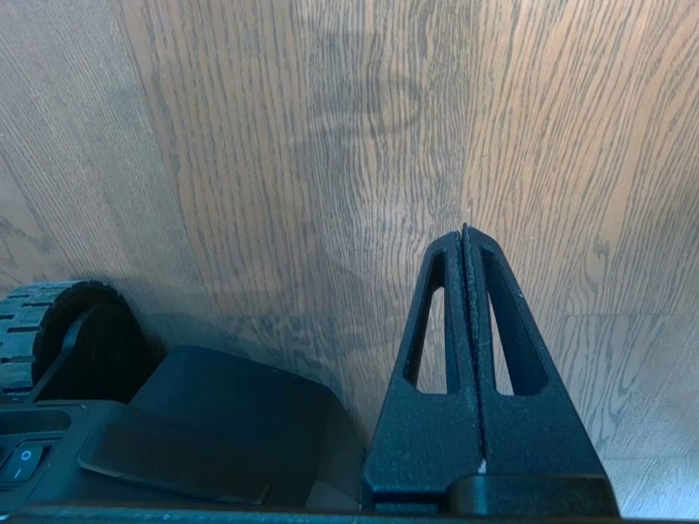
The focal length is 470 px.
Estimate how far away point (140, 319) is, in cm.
49.8
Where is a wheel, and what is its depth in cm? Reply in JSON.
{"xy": [22, 332], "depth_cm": 37.0}
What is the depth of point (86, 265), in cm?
45.4
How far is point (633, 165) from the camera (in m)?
0.41
